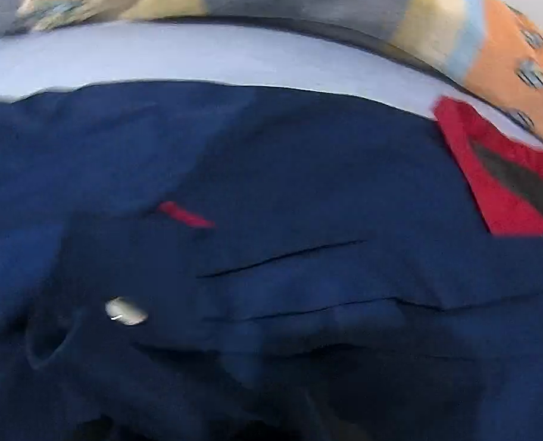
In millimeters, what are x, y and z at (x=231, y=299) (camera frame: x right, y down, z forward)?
(-15, 29, 135)

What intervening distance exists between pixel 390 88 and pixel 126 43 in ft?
0.951

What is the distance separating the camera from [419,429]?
0.109m

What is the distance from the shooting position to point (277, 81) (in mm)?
316

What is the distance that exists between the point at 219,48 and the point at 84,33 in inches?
8.37

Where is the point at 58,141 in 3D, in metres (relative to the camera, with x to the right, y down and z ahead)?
(-0.141, -0.061, 0.217)

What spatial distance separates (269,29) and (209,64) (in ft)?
0.409

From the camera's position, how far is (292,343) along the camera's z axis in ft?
0.412

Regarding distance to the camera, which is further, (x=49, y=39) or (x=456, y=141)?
(x=49, y=39)

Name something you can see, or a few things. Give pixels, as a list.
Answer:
- red collar [521, 173]

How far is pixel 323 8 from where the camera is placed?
1.196ft

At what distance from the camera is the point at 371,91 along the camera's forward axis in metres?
0.325

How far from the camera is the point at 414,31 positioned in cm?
34.2

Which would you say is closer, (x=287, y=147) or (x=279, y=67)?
(x=287, y=147)

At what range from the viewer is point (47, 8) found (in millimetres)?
420

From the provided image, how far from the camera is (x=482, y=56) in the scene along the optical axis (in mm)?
325

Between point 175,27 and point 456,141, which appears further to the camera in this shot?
point 175,27

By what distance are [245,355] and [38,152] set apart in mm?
196
